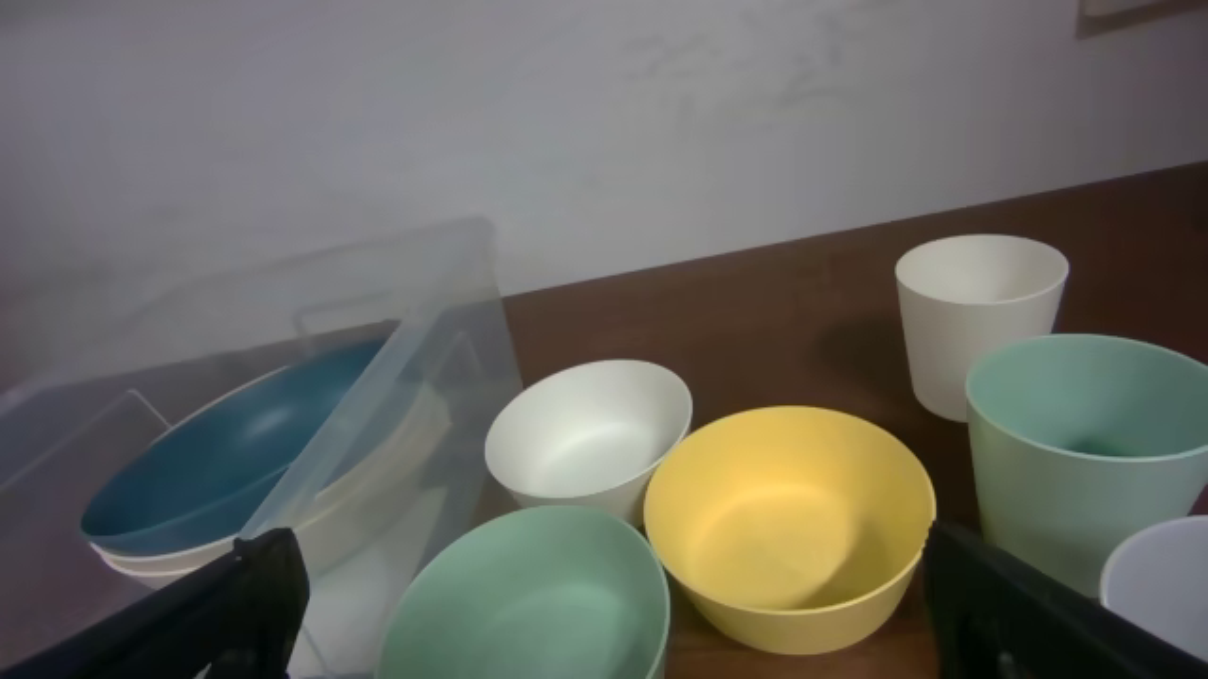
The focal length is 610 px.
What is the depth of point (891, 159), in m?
0.551
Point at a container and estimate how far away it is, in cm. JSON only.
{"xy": [1088, 423], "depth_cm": 25.9}
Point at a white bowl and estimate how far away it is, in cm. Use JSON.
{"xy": [580, 440], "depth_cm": 40.0}
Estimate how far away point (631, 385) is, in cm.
39.0
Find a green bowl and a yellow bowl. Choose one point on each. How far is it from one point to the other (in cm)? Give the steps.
Green bowl: pixel (535, 604), depth ~ 29.6 cm
Yellow bowl: pixel (789, 498), depth ~ 31.6 cm
Gap in the image plane ~ 13.8 cm
Depth gap = 31.6 - 29.6 = 2.0 cm
Total distance = sqrt(gap in the image plane**2 + depth gap**2) = sqrt(13.8**2 + 2.0**2) = 13.9 cm
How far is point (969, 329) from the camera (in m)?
0.301
